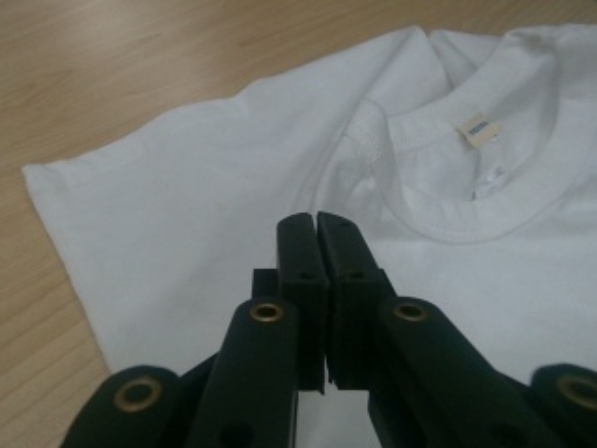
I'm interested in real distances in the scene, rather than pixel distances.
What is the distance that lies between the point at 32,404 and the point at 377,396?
0.138 m

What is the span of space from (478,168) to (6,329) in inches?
8.74

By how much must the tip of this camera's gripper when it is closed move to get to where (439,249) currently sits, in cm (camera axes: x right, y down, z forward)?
(6.0, 0.4, 6.9)

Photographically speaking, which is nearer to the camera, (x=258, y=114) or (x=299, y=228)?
(x=299, y=228)

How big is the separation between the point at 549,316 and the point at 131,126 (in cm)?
23.4

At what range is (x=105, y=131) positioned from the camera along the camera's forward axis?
0.233 m

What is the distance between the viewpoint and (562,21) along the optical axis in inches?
13.46

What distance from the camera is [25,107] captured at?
0.241 meters

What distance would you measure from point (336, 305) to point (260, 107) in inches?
7.79

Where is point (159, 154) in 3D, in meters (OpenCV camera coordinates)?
(-0.079, -0.040, 0.225)

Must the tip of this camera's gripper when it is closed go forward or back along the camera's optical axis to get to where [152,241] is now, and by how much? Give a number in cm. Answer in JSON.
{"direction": "forward", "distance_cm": 7.6}

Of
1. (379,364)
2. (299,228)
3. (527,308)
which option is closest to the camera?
(379,364)

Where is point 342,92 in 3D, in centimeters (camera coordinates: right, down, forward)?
(2.6, -8.1, 25.0)

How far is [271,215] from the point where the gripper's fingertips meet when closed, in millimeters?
93

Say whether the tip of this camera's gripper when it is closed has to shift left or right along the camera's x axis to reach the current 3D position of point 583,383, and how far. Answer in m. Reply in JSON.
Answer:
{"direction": "right", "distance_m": 0.039}

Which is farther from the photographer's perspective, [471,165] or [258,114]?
[258,114]

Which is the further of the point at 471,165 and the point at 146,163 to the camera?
the point at 146,163

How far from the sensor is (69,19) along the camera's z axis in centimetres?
30.7

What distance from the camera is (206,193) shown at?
0.210 metres

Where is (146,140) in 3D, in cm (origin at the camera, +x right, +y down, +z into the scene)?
(-8.9, -4.8, 23.0)

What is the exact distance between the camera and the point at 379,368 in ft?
0.242

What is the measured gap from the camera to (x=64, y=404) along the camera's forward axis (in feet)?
0.475

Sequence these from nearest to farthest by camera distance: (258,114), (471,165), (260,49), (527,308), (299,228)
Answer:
(299,228)
(527,308)
(471,165)
(258,114)
(260,49)

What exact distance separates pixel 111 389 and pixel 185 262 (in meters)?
0.131

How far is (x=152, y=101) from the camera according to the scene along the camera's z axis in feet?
0.827

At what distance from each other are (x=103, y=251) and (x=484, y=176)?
0.602 ft

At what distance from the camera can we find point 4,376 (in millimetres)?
148
